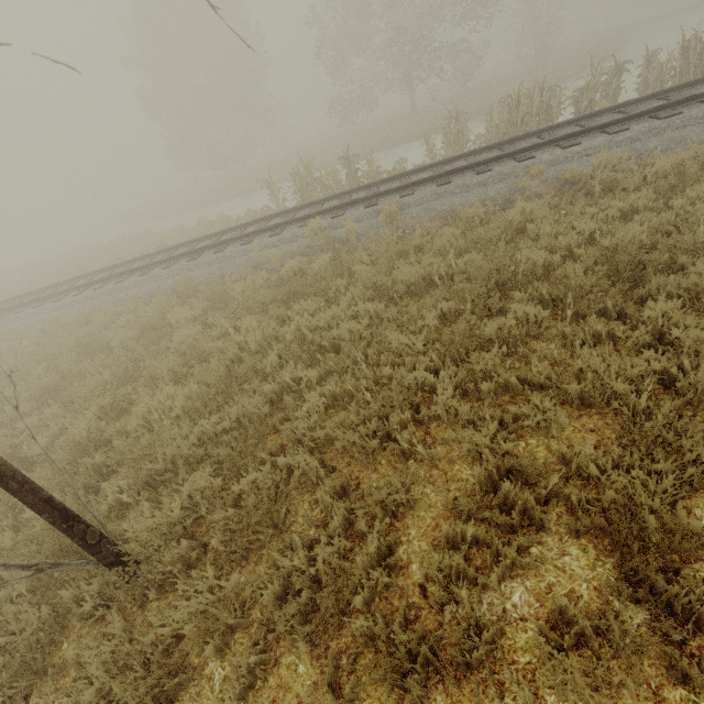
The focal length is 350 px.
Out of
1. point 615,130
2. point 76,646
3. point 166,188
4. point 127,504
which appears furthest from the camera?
point 166,188

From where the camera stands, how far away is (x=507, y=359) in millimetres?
4543

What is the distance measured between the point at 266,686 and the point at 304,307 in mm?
5176

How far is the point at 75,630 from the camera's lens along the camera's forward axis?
3.46 meters

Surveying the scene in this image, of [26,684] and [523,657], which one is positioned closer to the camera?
[523,657]

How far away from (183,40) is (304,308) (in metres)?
34.2

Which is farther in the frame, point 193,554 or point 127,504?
point 127,504

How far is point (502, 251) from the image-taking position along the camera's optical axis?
213 inches

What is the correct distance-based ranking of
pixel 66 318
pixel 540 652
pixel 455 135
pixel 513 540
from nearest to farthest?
pixel 540 652, pixel 513 540, pixel 66 318, pixel 455 135

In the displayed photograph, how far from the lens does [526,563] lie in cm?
261

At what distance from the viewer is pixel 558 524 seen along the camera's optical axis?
2895 mm

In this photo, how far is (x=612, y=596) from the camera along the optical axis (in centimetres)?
244

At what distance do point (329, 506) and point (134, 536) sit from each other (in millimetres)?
1993

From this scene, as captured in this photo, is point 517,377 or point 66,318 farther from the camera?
point 66,318

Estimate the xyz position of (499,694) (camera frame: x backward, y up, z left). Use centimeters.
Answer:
(-224, -218, -94)

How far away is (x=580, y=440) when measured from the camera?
311 centimetres

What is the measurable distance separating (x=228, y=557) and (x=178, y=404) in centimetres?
250

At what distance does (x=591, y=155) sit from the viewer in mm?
7945

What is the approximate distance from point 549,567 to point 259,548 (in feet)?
8.41

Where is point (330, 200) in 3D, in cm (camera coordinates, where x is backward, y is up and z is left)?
(-1156, 497, 70)

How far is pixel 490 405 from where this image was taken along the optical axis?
4.05 metres

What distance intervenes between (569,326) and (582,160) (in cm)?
597
